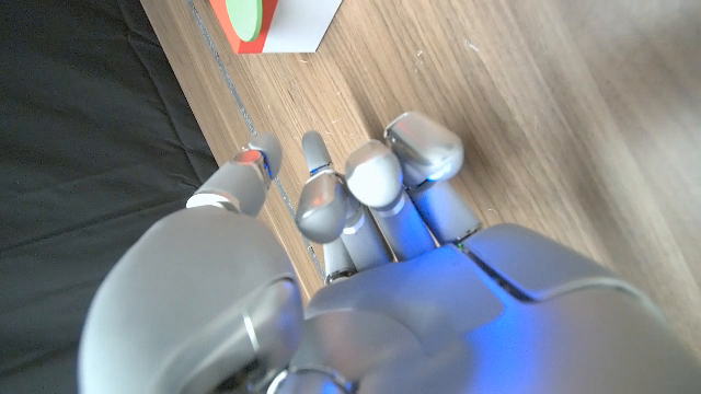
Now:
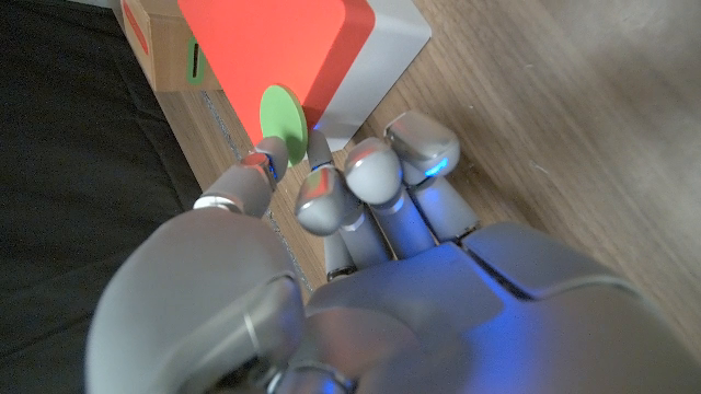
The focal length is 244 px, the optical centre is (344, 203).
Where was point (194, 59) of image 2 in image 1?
out of view
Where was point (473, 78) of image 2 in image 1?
out of view
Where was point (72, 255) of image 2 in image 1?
[71, 166]
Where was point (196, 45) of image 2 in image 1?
out of view
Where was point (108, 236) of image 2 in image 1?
[105, 153]
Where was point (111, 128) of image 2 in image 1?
[103, 46]
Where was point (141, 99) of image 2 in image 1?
[134, 18]
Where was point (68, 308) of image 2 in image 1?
[70, 213]
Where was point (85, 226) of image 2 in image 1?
[82, 140]
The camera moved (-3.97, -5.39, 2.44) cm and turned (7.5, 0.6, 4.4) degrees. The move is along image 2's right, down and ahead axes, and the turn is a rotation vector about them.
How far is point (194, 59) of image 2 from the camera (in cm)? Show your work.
In image 1: out of view, so can't triangulate
Depth ≈ 30.2 cm
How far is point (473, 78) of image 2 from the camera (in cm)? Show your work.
In image 1: out of view, so can't triangulate
Depth ≈ 14.4 cm
